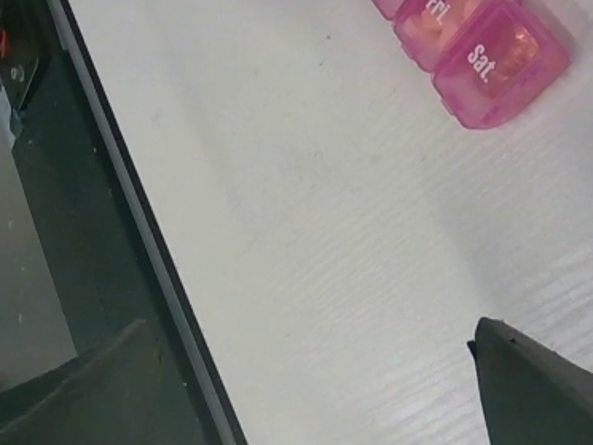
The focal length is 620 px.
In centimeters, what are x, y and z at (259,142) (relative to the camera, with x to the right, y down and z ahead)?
(-2.0, -4.2, 33.4)

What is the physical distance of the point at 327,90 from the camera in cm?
29.6

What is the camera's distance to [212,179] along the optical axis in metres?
0.366

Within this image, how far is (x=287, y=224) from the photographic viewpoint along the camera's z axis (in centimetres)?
32.1

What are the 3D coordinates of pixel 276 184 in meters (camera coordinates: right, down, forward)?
(-0.010, -0.019, 0.325)

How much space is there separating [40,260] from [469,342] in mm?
430

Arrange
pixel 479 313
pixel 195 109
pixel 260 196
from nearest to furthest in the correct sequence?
pixel 479 313 < pixel 260 196 < pixel 195 109

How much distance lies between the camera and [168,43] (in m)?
0.392

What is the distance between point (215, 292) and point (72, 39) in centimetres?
25.6

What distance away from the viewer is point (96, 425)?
0.357 ft

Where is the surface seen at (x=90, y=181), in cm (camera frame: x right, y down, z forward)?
(-15.4, -3.0, 47.5)

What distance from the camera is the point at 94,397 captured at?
108 mm

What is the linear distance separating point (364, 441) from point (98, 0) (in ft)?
1.165

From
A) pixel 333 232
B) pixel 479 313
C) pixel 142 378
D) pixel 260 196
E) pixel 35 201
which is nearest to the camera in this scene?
pixel 142 378

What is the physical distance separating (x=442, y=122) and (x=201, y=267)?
0.187 meters

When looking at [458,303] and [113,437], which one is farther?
[458,303]

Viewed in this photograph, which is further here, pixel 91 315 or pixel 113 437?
pixel 91 315

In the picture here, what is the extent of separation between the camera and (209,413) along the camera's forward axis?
0.385 metres

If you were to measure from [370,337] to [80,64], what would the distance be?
336 millimetres

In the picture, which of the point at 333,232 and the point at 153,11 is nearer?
the point at 333,232

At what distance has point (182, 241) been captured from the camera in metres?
0.392

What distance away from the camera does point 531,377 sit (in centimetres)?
10.8
